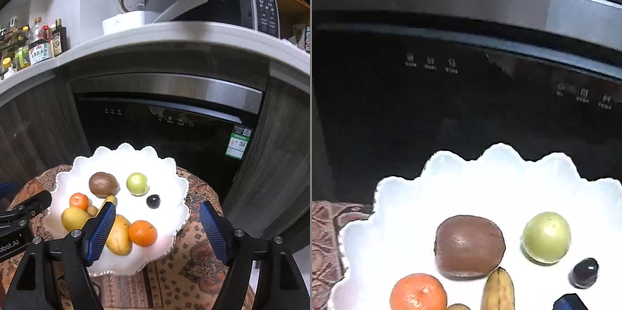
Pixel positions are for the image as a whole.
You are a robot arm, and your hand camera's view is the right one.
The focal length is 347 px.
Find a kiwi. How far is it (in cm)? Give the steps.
Position in the image: (470, 245)
Endpoints: (433, 247), (504, 247)
Size in the image = 504 − 433 = 71 px
Real size ≈ 6.1 cm
Depth = focal length × real size ÷ size in the image = 347 × 6.1 ÷ 71 = 29.8 cm
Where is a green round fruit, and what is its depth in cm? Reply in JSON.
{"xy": [545, 237], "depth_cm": 29.7}
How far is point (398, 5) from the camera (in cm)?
36.7
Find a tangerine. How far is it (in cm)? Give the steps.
Position in the image: (418, 299)
Endpoints: (390, 309), (442, 286)
Size in the image = √((442 − 390)² + (309 − 286)²) = 57 px
Real size ≈ 4.4 cm
Depth = focal length × real size ÷ size in the image = 347 × 4.4 ÷ 57 = 26.8 cm
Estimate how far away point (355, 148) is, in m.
0.569
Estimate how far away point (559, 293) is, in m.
0.296
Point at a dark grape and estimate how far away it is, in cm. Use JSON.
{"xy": [584, 273], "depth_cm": 28.7}
